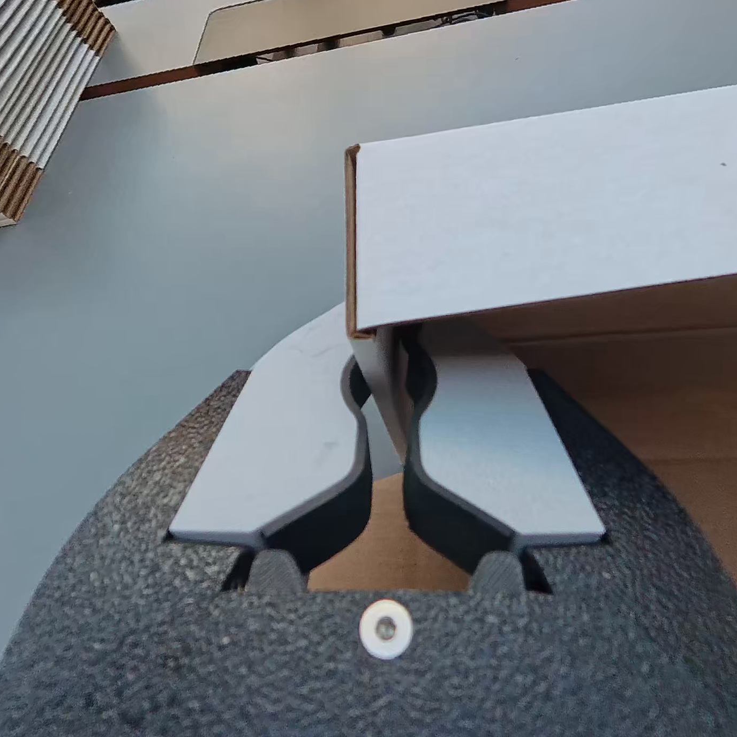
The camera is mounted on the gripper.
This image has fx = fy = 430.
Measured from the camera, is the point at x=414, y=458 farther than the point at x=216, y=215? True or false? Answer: false
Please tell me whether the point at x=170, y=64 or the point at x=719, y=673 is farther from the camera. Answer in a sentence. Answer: I'd go with the point at x=170, y=64.
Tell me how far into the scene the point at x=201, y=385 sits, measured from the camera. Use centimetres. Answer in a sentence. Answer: It's roughly 20.4 centimeters from the lens.
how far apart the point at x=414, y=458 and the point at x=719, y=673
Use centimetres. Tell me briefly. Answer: Looks like 4.5 centimeters.
